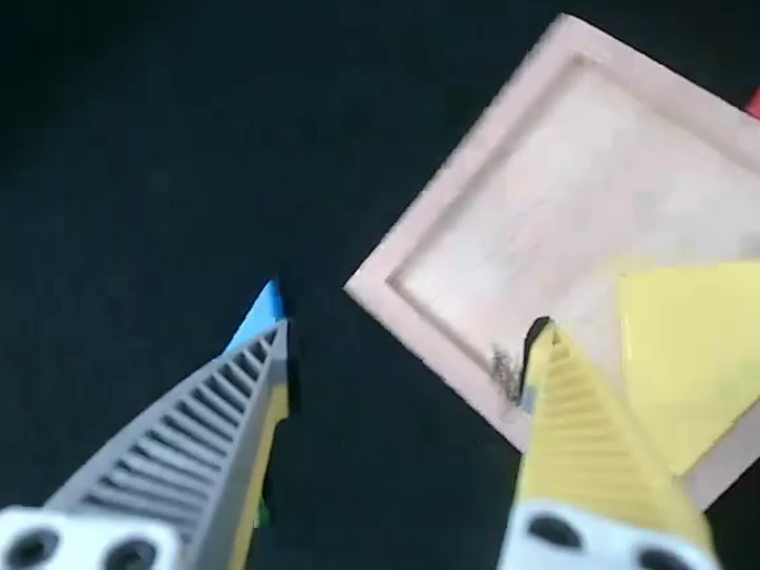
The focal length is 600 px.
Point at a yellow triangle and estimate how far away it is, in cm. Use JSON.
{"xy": [696, 345], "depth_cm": 17.6}
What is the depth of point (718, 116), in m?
0.182
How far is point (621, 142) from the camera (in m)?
0.194
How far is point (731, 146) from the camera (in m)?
0.180
